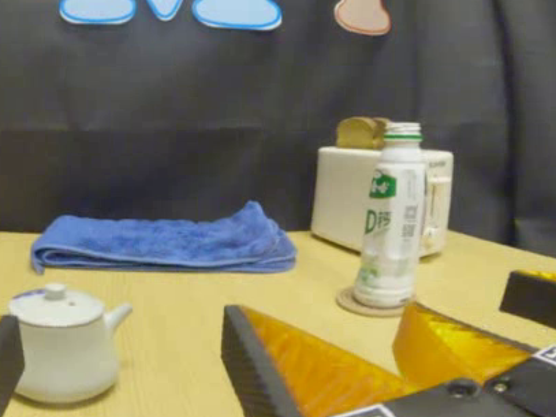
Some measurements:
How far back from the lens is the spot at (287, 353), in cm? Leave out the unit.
12.8
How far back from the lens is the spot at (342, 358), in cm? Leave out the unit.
12.3
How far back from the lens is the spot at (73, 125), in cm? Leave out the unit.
58.7
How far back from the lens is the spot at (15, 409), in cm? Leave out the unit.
21.9
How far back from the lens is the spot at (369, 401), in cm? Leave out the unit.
10.1
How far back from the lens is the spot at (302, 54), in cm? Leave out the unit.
72.7
